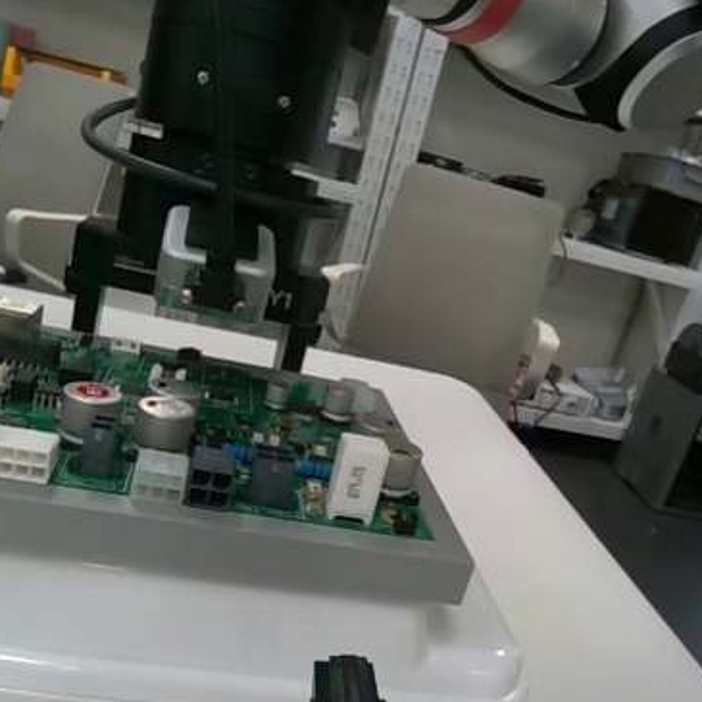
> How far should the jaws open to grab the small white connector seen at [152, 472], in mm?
I'd put it at 14 millimeters.
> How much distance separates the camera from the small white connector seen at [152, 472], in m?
The depth is 0.21 meters.
